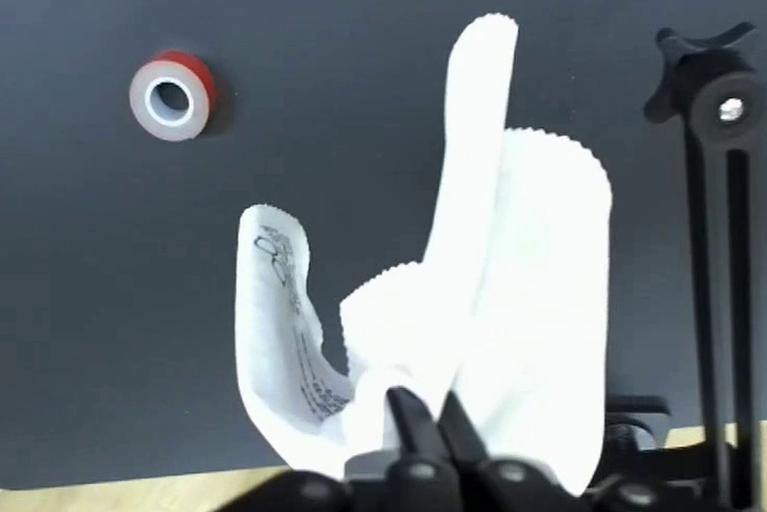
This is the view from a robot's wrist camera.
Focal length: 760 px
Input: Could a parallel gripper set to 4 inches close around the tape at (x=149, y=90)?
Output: yes
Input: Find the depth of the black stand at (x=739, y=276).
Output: 12.3 inches
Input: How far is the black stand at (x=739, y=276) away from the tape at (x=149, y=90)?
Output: 13.9 inches
